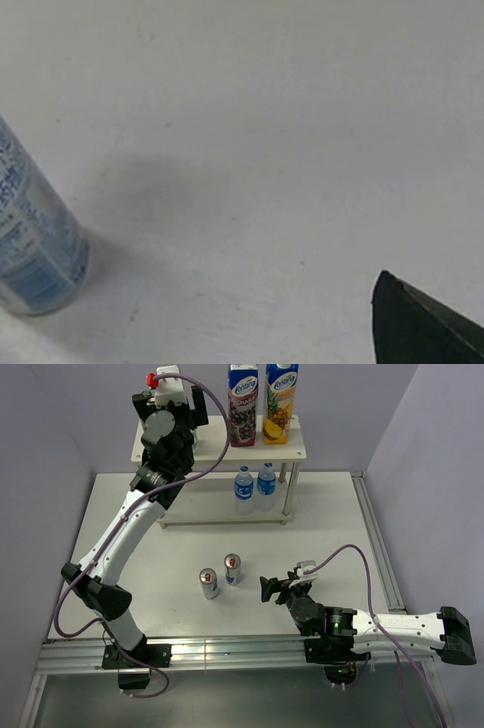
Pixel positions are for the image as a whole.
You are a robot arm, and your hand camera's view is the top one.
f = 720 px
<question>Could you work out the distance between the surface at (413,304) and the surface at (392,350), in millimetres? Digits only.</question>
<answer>15</answer>
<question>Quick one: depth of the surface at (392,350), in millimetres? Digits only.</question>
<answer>135</answer>
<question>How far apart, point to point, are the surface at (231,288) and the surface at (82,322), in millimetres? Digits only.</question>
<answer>68</answer>
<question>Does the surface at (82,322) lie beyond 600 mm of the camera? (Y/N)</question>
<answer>N</answer>
